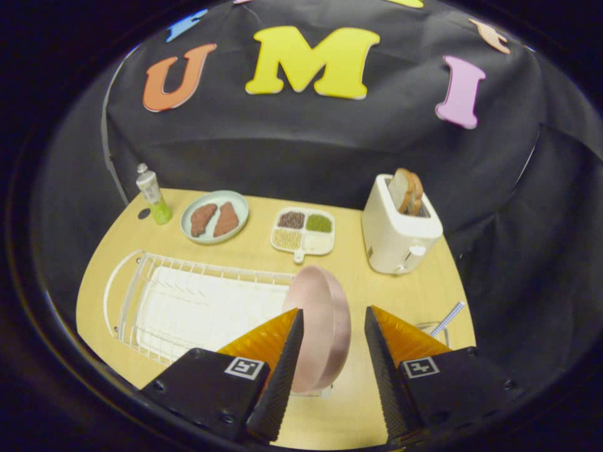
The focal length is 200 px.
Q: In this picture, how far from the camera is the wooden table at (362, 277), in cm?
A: 43.7 centimeters
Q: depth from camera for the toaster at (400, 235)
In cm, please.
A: 34.8 centimeters
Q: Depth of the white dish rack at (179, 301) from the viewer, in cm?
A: 34.9 centimeters
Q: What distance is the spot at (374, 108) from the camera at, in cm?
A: 45.5 centimeters
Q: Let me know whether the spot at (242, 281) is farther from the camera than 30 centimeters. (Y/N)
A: Y
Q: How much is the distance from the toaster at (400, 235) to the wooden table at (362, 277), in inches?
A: 6.0 inches
